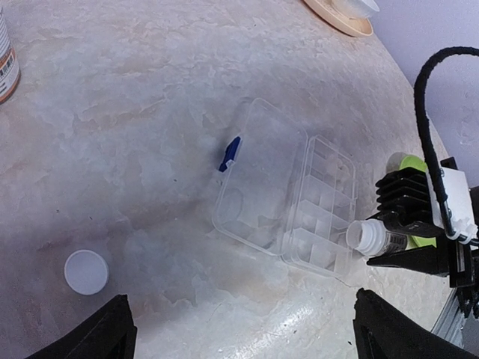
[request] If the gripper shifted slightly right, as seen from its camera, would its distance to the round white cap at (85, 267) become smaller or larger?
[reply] larger
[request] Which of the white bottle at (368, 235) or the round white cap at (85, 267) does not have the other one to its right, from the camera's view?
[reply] the white bottle
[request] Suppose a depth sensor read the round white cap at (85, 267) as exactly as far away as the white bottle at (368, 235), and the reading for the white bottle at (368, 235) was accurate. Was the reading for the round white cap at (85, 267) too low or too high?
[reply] too high
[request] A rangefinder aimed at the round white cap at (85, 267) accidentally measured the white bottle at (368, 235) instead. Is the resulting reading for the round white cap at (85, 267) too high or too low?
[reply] too high
